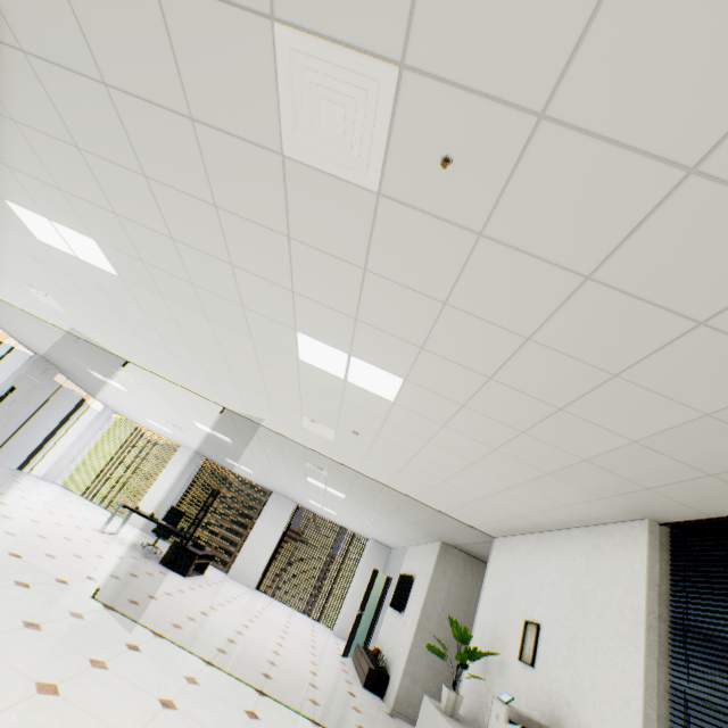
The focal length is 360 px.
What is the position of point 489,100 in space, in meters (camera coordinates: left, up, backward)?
(-0.42, 0.89, -1.22)

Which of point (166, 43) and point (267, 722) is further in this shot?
point (267, 722)

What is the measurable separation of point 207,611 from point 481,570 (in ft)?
18.1

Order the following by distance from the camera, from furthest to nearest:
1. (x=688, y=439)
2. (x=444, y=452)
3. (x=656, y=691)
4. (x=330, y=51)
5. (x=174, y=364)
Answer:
(x=174, y=364) → (x=444, y=452) → (x=656, y=691) → (x=688, y=439) → (x=330, y=51)

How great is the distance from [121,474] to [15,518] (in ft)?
270

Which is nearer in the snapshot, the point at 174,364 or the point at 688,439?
the point at 688,439

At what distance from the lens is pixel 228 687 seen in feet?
13.9

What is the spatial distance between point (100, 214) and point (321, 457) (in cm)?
464

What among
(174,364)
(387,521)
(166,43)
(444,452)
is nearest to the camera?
(166,43)

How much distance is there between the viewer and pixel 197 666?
439 cm

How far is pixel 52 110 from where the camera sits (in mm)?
2133

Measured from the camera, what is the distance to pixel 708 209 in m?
1.22

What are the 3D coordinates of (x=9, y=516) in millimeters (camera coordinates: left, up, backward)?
(6282, -2712, -6453)

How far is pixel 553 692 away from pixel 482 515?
198cm

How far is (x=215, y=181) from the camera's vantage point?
6.72 ft

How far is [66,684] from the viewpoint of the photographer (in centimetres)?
290

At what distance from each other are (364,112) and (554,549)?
4736 millimetres

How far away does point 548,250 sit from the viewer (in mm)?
1564

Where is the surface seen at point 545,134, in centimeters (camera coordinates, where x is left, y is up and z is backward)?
(-62, 78, -124)

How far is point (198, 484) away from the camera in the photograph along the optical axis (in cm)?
7488

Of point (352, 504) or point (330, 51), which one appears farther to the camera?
point (352, 504)

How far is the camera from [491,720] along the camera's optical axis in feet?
10.5

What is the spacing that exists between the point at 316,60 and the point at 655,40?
1051mm
